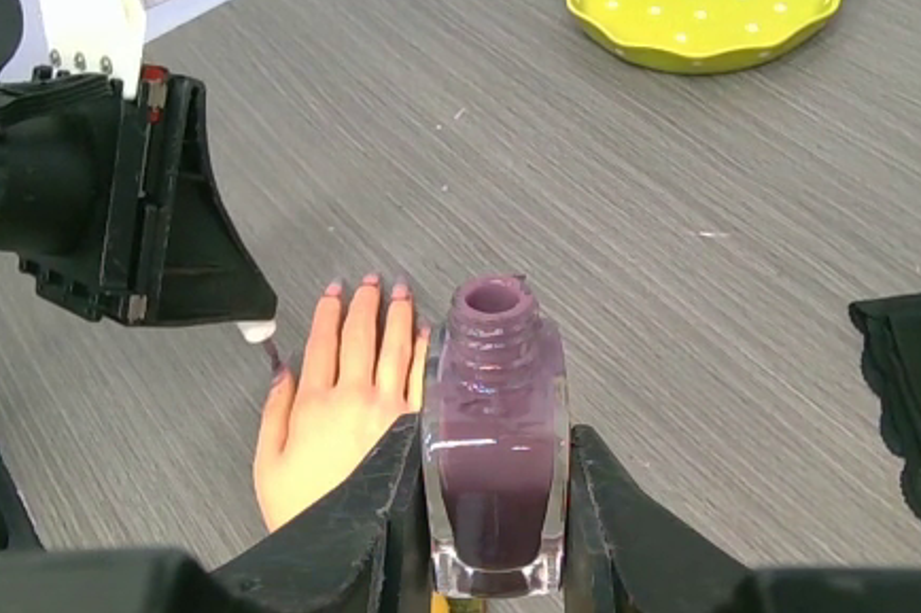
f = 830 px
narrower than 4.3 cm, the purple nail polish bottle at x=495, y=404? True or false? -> true
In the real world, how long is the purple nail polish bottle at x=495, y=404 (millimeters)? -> Around 48 mm, longest side.
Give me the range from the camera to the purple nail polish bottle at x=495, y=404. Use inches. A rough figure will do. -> About 4 in from the camera.
